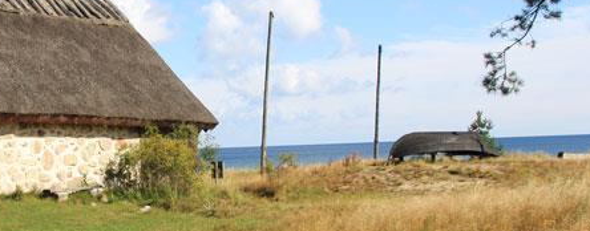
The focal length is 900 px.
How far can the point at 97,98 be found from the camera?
23.1m

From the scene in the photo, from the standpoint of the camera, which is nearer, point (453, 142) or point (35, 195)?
point (35, 195)

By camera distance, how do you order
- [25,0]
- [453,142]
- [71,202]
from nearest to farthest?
[71,202]
[25,0]
[453,142]

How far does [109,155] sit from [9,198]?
3.86 meters

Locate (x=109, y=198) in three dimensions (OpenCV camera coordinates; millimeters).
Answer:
(-4443, 2009, 21432)

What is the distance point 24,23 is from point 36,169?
17.2ft

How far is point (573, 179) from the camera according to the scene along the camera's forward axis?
22323 mm

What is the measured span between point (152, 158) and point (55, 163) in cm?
242

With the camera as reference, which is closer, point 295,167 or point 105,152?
point 105,152

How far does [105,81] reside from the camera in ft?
79.5

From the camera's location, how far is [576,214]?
14.3 m

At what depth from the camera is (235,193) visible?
23092 mm

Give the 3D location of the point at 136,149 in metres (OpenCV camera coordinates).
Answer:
(-4.09, 0.89, 23.10)

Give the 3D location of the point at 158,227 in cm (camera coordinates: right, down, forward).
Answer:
(-256, 212, 1694)

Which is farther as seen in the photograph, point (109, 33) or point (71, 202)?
point (109, 33)

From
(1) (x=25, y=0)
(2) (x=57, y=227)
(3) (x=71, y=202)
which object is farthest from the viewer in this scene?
(1) (x=25, y=0)

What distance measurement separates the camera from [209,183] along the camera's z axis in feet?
77.4

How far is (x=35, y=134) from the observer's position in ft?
70.4

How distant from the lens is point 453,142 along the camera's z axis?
104 feet

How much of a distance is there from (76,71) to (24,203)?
17.6ft

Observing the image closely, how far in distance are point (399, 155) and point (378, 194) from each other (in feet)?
25.7

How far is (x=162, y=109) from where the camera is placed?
24.9 meters

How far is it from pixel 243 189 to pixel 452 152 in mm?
9423
